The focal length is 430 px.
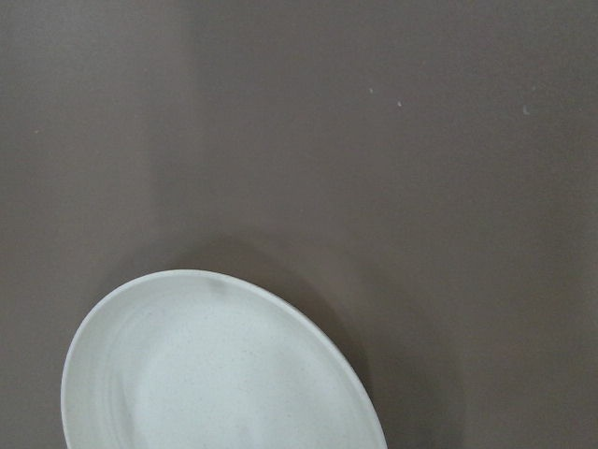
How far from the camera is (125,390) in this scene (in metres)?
0.268

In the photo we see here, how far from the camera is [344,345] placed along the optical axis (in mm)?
222

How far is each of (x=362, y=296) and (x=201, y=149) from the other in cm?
11.5

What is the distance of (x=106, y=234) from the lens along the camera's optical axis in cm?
26.4

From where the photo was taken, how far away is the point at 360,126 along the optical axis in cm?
20.4

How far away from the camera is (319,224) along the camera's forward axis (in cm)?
21.7

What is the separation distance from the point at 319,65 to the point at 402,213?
0.081 meters

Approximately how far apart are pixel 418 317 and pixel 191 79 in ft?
0.551

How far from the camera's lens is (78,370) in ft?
0.840

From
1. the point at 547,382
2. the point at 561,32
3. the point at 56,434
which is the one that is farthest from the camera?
the point at 56,434

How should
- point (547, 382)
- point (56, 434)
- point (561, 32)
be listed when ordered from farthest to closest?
point (56, 434)
point (547, 382)
point (561, 32)

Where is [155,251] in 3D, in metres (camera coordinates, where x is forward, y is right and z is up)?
(0.254, -0.085, -0.016)

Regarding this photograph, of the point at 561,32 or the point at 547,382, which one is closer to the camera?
the point at 561,32

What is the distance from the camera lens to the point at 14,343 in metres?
0.307

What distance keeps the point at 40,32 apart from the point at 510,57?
10.21 inches

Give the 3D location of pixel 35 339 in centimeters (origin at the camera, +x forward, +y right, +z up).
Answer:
(29.9, -18.4, -8.0)

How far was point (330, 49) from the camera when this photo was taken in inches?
7.98

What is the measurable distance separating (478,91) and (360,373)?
14.6cm

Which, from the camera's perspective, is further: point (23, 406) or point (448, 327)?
point (23, 406)

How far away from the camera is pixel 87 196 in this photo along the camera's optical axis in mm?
264

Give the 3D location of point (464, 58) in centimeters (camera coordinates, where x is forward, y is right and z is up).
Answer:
(18.5, 7.0, 7.0)

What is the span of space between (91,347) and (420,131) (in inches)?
8.59

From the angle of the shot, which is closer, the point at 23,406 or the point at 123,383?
the point at 123,383
